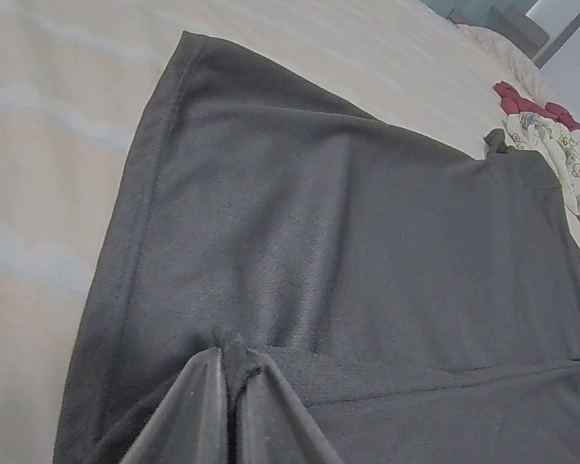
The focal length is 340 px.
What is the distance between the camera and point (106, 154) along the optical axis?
14.2 cm

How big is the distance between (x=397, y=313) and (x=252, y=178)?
4.25 inches

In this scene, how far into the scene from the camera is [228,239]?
152 mm

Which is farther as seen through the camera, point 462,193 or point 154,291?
point 462,193

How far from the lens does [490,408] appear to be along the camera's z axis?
0.18 meters

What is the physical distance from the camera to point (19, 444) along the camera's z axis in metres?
0.08

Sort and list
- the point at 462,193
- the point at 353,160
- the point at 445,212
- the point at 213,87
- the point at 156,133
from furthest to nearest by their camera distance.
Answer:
the point at 462,193 → the point at 445,212 → the point at 353,160 → the point at 213,87 → the point at 156,133

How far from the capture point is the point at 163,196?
0.476 feet

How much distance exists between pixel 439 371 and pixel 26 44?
0.30 meters

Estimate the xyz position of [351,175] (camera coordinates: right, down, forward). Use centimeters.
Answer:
(4.2, -3.7, 22.6)

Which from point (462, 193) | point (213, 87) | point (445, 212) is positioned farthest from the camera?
point (462, 193)

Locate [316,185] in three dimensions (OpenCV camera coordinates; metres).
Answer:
(0.016, -0.027, 0.201)

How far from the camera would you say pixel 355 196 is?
0.22 metres

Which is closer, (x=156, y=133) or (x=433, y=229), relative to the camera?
(x=156, y=133)

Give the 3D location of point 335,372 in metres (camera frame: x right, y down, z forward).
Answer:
(0.020, 0.059, 0.141)

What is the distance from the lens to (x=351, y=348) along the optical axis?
155 mm

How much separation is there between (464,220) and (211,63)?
0.24 m

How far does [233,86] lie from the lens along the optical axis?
0.19 m

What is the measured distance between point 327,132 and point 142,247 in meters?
0.15

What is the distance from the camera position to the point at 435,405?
0.16 meters

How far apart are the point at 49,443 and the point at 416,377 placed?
158 mm

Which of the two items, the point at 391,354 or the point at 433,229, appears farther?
the point at 433,229

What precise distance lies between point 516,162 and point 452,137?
0.13 metres
